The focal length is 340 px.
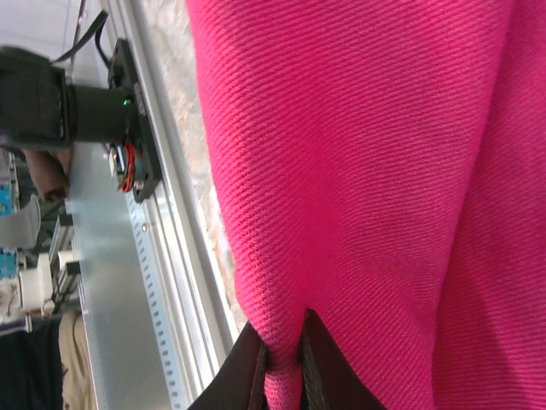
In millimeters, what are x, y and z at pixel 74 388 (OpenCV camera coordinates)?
(-556, 501, 913)

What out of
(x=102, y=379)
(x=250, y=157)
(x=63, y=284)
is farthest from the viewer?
(x=63, y=284)

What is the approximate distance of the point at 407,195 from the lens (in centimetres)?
10.8

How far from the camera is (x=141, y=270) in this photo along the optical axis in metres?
0.42

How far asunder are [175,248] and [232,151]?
11.05 inches

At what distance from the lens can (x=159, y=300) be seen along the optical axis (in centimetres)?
37.6

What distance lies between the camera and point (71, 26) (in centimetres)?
59.7

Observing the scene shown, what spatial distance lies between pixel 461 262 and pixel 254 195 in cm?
9.4

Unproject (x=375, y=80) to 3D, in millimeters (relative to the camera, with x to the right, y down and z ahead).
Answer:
(28, -36, 96)

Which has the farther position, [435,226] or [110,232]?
[110,232]

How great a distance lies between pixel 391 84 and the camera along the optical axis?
97 mm

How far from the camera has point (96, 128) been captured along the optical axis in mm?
356

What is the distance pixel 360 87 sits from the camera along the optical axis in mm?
95

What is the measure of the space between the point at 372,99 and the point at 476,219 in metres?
0.06

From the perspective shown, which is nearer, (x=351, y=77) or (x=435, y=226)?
(x=351, y=77)

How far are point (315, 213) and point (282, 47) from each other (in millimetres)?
41

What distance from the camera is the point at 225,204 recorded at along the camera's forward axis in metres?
0.08

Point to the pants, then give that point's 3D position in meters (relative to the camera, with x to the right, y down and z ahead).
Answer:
(358, 171), at (0.025, -0.011, 0.103)
